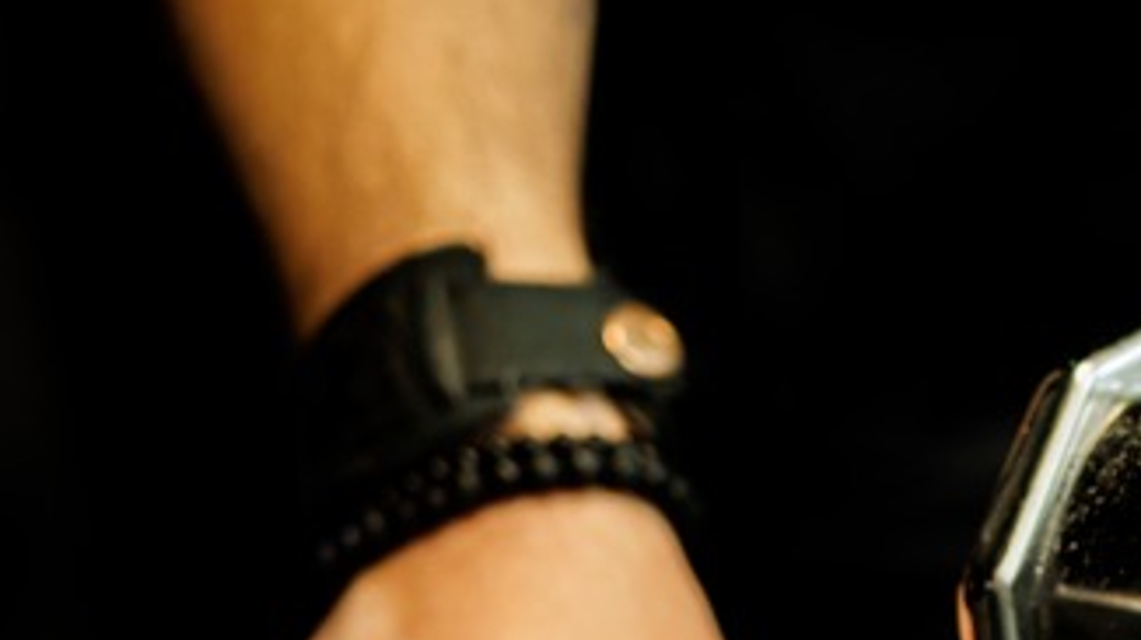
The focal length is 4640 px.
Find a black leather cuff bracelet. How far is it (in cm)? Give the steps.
Pixel: (460, 393)
Edges: (299, 445), (680, 344)
Size in the image = √((680 − 299)² + (445 − 344)²) = 394 px
Real size ≈ 7.7 cm
Distance from the camera = focal length × real size / size in the image = 4640 × 7.7 / 394 = 90.7 cm
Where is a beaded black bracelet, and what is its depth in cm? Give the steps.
Pixel: (491, 484)
Edges: (316, 536), (663, 452)
Size in the image = √((663 − 316)² + (536 − 452)²) = 357 px
Real size ≈ 6.9 cm
Distance from the camera = focal length × real size / size in the image = 4640 × 6.9 / 357 = 89.7 cm
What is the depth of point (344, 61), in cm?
98.5
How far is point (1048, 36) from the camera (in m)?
1.02
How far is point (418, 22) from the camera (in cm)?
98.6
